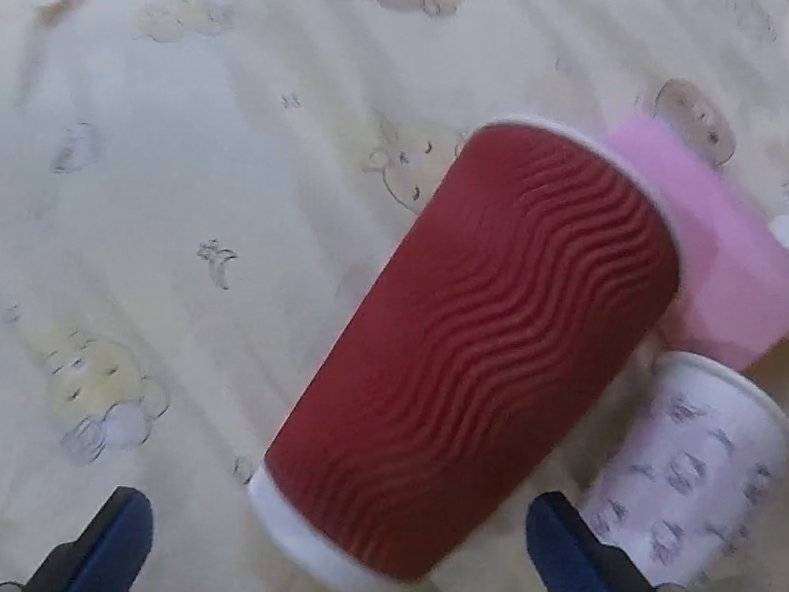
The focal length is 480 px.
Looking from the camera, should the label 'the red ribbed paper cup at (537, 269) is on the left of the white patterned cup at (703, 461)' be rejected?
No.
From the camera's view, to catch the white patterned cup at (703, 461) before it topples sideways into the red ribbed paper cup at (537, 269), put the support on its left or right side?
Left.
